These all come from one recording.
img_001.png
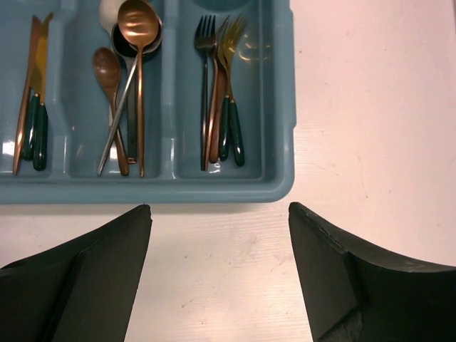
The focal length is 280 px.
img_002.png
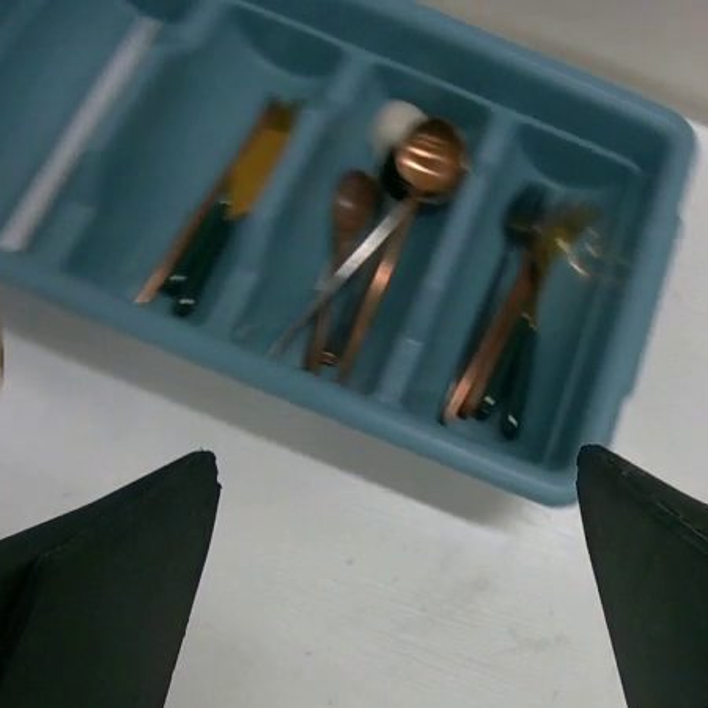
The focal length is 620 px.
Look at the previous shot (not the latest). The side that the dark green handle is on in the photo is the left.
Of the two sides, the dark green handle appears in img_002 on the right.
